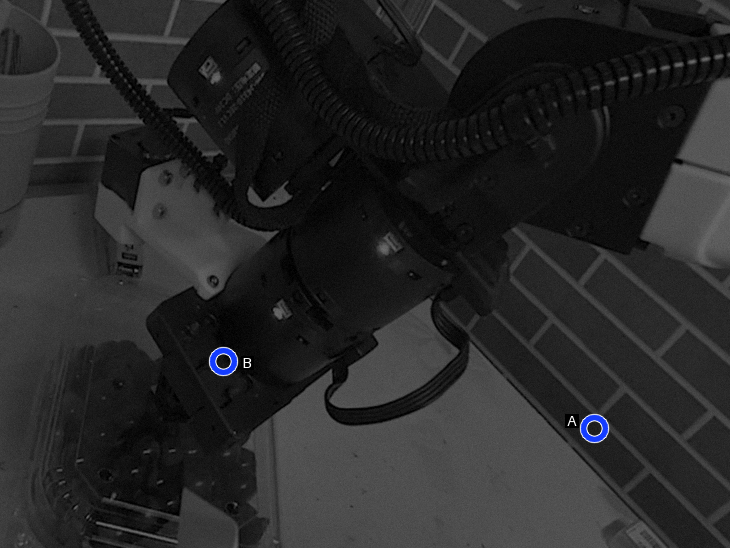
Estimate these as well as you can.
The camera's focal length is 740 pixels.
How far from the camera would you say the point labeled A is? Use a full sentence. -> Seen from the camera, the point labeled A lies at a depth of 80.8 cm.
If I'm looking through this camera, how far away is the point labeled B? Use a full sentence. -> Measured from the camera, the point labeled B is 30.4 cm away.
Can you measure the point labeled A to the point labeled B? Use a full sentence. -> Between the point labeled A and the point labeled B, the distance is 58.7 cm.
